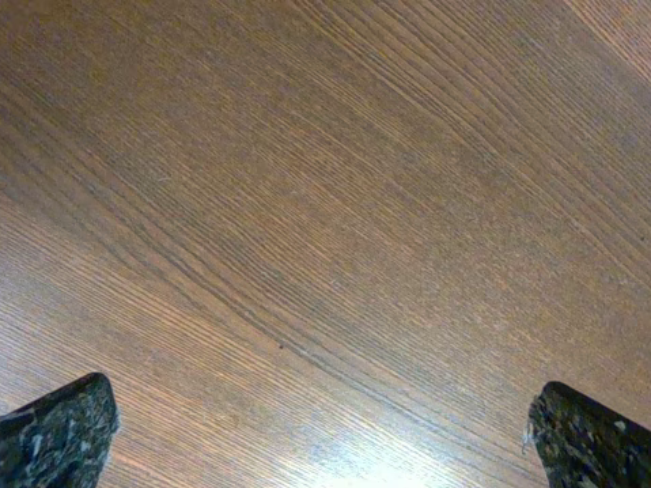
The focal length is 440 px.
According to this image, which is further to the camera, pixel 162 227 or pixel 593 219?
pixel 593 219

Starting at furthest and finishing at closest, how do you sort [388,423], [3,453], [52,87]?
[388,423], [52,87], [3,453]

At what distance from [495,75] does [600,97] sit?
7.4cm

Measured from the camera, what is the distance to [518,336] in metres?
0.291

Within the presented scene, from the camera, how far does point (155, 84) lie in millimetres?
238

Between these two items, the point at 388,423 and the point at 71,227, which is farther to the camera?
the point at 388,423

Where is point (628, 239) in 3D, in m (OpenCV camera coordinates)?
(0.207, -0.003, 0.294)

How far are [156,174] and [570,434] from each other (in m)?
0.226

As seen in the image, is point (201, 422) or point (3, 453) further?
point (201, 422)

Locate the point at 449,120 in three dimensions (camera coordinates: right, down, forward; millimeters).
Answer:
(75, -75, 265)

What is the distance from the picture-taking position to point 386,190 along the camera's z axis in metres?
0.265

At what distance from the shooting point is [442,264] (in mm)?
276

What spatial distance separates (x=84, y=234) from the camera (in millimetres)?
243

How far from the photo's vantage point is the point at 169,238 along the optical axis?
0.250 metres

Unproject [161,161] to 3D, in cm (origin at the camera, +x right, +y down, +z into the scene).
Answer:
(-9.0, -4.6, 24.4)

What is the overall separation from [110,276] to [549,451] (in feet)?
0.757

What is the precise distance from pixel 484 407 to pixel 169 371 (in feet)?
0.672

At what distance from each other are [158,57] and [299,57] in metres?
0.076

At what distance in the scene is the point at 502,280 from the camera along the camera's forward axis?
0.931 ft

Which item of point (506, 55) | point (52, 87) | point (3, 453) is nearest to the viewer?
point (3, 453)

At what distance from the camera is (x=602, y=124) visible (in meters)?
0.280

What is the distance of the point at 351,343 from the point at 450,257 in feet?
0.269

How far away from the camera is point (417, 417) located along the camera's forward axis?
11.33 inches
